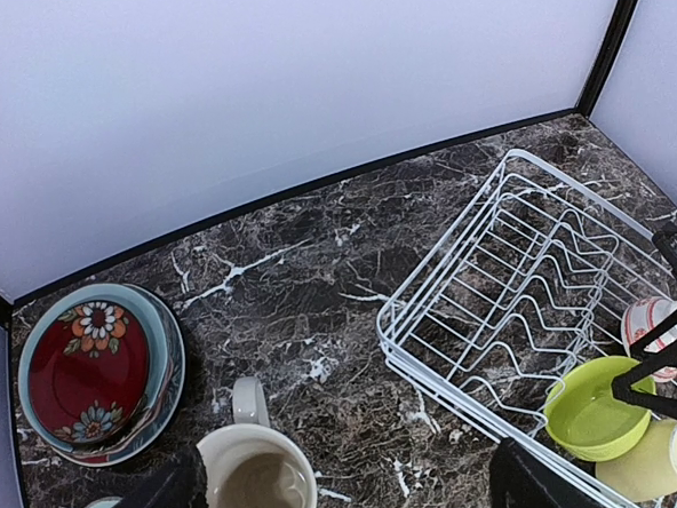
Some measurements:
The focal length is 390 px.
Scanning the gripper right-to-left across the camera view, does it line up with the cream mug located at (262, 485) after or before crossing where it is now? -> After.
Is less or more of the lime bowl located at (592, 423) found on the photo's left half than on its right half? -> Less.
